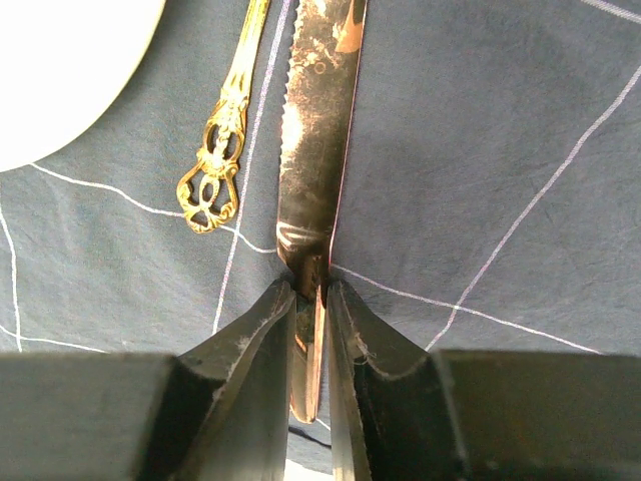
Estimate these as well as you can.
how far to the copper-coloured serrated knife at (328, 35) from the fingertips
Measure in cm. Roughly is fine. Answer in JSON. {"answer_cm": 9}
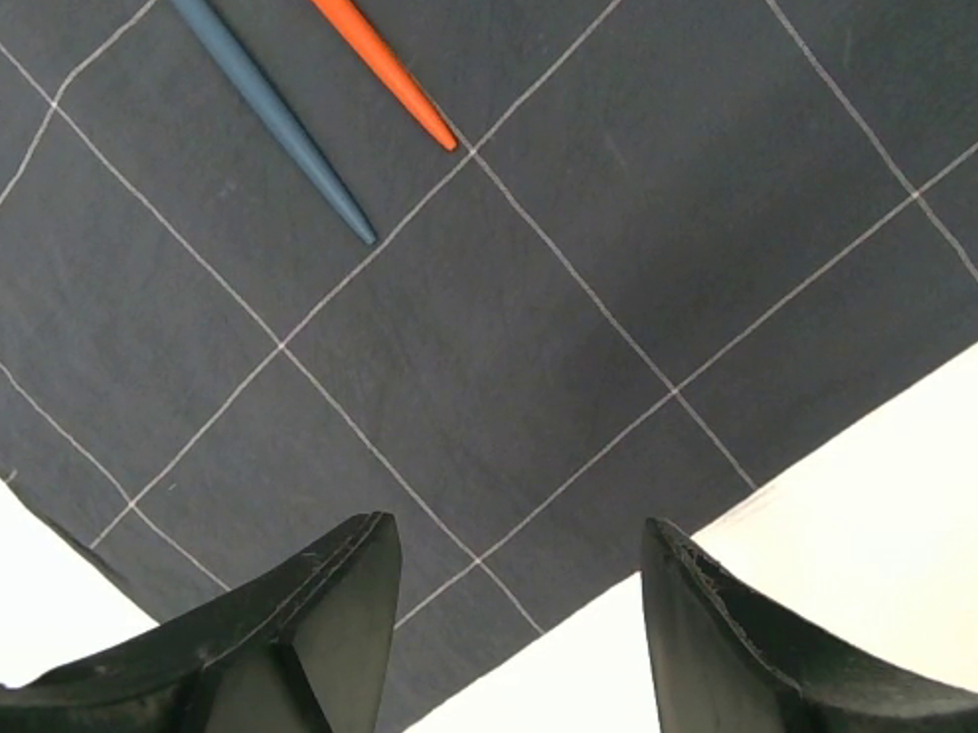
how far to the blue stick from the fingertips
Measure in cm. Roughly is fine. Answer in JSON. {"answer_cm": 18}
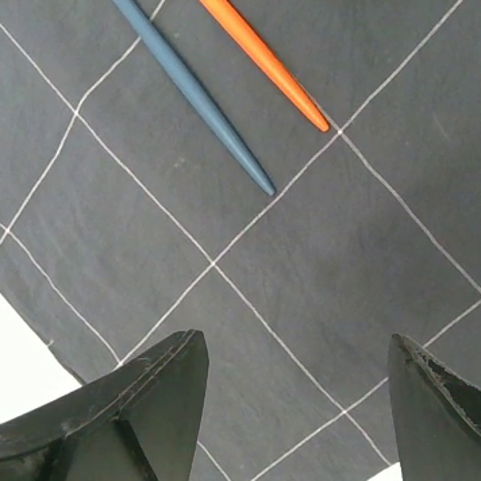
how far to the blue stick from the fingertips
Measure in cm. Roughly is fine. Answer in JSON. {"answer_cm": 18}
